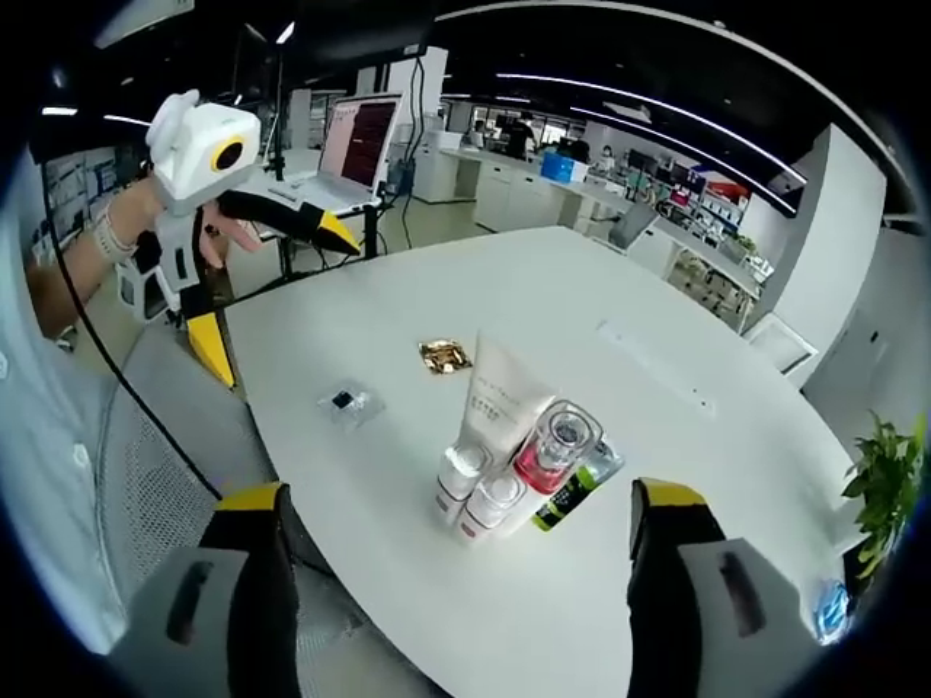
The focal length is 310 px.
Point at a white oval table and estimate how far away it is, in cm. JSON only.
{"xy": [655, 364], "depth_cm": 51.0}
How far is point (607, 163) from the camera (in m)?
4.533
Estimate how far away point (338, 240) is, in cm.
23.5
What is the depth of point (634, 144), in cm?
408.0
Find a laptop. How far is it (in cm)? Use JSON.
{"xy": [349, 151], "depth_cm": 57.7}
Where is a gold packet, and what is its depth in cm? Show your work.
Location: (444, 356)
Edges: (422, 360), (465, 352)
Span in pixels = √((465 − 422)² + (360 − 352)²) = 44 px
Actual span ≈ 6.5 cm
Depth = focal length × actual span ÷ span in pixels = 310 × 6.5 ÷ 44 = 45.8 cm
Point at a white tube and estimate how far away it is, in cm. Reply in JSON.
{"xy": [504, 400], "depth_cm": 18.8}
